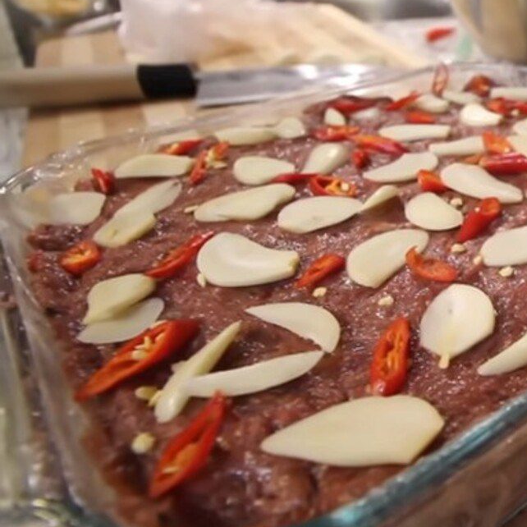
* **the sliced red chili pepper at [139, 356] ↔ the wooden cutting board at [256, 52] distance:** 0.284 m
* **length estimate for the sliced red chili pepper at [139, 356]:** 0.028 m
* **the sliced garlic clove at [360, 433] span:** 0.032 m
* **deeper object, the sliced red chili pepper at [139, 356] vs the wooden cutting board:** the wooden cutting board
